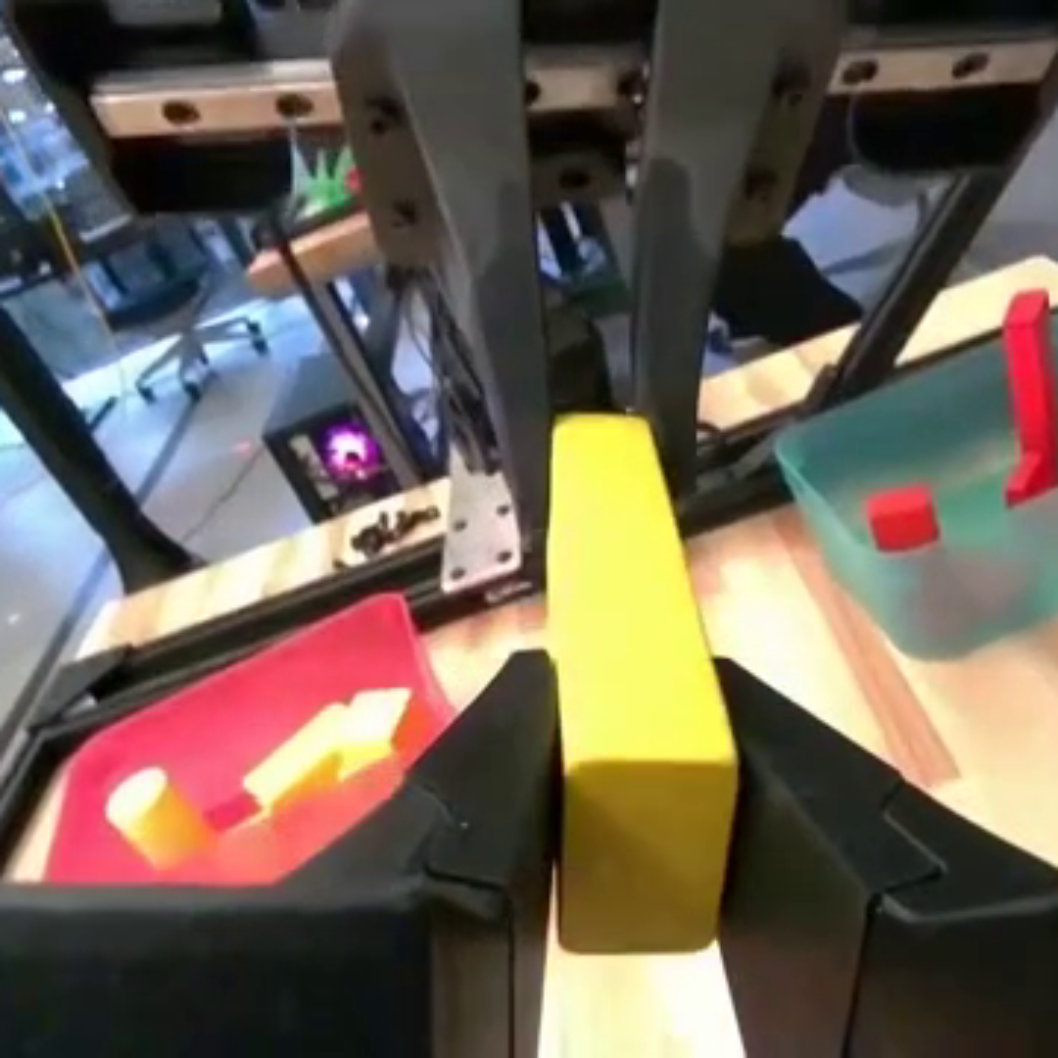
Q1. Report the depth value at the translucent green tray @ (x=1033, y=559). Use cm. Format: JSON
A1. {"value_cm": 37.7}

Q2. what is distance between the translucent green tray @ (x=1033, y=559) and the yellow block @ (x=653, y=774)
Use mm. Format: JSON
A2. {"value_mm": 350}

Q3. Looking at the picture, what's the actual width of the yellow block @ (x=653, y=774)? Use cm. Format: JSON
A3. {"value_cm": 1.5}

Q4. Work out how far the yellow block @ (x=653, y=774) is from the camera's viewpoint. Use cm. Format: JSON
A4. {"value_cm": 8.1}

